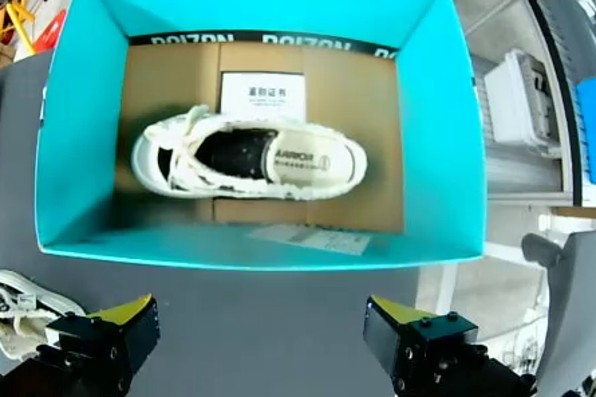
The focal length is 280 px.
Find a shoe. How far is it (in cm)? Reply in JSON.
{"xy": [198, 153], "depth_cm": 28.4}
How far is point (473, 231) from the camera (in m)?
0.209
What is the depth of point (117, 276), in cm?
34.7
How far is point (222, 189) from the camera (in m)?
0.271
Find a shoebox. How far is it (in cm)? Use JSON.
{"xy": [142, 55], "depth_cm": 33.5}
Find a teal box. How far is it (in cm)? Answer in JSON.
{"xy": [121, 6], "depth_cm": 24.6}
